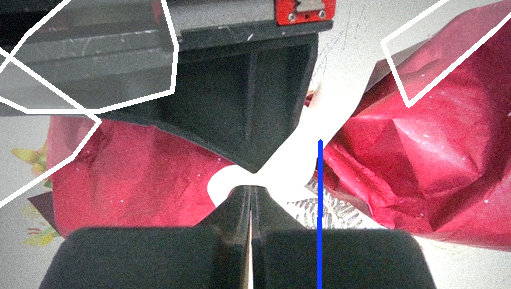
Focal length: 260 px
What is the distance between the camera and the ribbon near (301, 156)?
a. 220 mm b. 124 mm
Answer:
b
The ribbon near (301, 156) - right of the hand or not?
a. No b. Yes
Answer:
b
